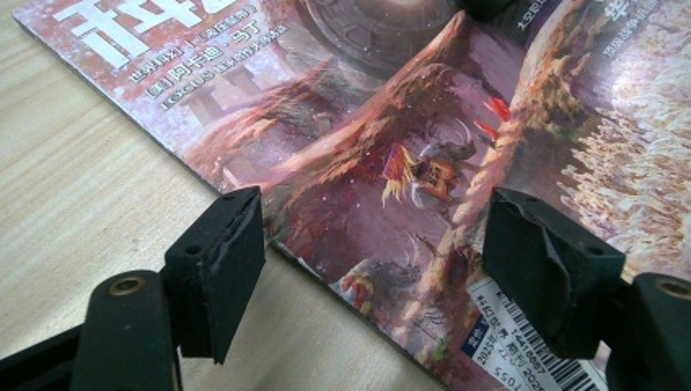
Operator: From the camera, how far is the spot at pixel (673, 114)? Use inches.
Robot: 4.9 inches.
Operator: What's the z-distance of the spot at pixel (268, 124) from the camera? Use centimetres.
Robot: About 12.9 centimetres from the camera.
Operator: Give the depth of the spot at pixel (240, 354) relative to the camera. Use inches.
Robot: Looks like 3.7 inches.
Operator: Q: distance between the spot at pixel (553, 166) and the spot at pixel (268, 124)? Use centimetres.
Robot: Straight line: 9.7 centimetres.
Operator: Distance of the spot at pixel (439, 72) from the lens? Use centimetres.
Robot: Roughly 14.0 centimetres.
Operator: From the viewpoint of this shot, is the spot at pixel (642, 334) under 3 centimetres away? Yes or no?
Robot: no
